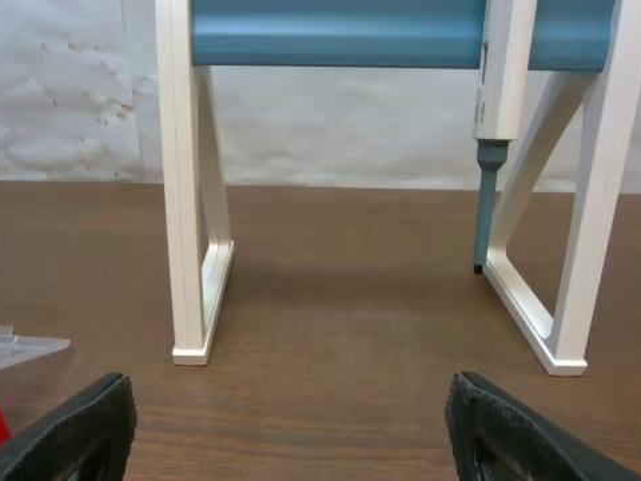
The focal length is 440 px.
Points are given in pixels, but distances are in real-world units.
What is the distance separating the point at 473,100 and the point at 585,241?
1.111 ft

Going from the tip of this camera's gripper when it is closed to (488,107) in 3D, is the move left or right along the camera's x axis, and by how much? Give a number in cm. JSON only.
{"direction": "right", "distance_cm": 10.8}

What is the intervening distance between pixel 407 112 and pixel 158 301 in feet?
1.334

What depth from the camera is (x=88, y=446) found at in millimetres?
85

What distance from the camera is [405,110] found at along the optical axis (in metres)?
0.599

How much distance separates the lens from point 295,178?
635mm

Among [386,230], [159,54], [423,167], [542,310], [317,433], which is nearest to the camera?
[159,54]

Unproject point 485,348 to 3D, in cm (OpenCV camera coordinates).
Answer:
(13.5, 8.9, 37.0)

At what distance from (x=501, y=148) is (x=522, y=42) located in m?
0.062

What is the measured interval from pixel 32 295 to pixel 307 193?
14.28 inches

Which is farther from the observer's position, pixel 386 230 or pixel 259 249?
pixel 386 230

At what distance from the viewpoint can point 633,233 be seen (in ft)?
1.839

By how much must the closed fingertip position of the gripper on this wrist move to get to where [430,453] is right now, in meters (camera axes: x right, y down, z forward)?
(0.076, 0.100, 0.185)

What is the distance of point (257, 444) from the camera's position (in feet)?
0.911

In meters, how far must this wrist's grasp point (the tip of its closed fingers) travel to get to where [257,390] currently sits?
0.234

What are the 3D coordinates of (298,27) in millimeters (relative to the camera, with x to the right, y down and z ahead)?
(-14, -134, 275)

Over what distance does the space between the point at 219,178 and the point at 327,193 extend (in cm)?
24.8

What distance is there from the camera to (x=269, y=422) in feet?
0.958

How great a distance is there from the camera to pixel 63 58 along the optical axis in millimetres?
546

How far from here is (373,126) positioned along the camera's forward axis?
60.6 centimetres

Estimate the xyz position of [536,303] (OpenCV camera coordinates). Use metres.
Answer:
(0.191, 0.056, 0.401)

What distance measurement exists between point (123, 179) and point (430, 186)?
0.448 metres

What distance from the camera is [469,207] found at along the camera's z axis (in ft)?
1.976

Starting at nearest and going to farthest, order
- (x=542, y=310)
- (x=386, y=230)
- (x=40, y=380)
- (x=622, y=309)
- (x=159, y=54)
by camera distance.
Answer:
1. (x=159, y=54)
2. (x=40, y=380)
3. (x=542, y=310)
4. (x=622, y=309)
5. (x=386, y=230)

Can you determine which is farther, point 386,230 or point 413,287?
point 386,230

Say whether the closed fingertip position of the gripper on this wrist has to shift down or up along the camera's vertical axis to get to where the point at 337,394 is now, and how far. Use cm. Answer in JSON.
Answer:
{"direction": "down", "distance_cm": 7.7}

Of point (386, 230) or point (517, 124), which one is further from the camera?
point (386, 230)
